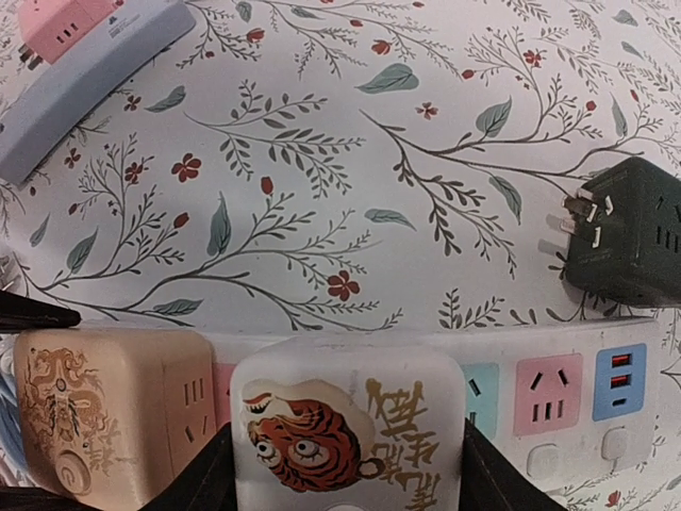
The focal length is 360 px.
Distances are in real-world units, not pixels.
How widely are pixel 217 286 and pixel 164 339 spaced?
70 mm

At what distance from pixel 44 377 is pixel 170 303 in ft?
0.303

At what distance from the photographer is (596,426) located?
12.1 cm

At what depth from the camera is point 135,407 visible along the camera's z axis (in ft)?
0.258

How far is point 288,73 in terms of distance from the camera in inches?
7.34

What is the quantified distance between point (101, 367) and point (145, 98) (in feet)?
0.583

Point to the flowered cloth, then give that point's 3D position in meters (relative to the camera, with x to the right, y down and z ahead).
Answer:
[319,160], at (-0.011, -0.047, 0.178)

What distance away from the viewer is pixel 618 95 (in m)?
0.179

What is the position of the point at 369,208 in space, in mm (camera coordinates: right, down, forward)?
(13, -22, 174)

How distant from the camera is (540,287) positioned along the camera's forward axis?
165 millimetres

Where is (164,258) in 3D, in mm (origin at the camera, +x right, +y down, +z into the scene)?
(-93, 2, 174)

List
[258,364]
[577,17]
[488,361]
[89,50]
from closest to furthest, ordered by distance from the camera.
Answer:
[258,364], [488,361], [89,50], [577,17]

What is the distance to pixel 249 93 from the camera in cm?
18.6

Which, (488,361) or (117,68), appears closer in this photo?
(488,361)

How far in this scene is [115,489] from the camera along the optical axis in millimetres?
73

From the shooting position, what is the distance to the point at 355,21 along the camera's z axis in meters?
0.191

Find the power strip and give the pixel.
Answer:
[511, 454]

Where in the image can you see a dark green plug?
(632,229)

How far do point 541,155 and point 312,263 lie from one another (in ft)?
0.448

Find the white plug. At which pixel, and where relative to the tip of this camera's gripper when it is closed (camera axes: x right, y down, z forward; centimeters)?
(346, 415), offset (0.0, -1.7, -1.8)

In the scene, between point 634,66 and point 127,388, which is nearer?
point 127,388
